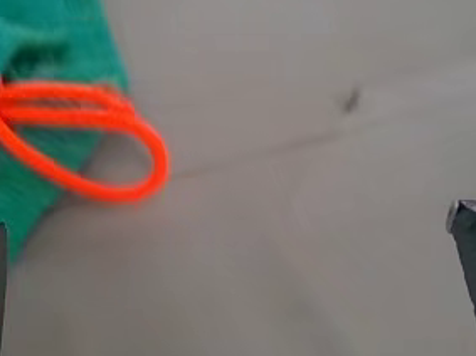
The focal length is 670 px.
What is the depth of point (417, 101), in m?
0.252
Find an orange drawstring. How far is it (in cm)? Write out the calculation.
Location: (69, 104)
Edges: (55, 183), (103, 87)
Apparent size = √((103 − 55)² + (183 − 87)²) = 107 px
Physical size ≈ 3.5 cm
Distance = focal length × physical size / apparent size = 670 × 3.5 / 107 = 21.9 cm
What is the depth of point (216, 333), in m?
0.189
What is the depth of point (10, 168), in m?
0.208
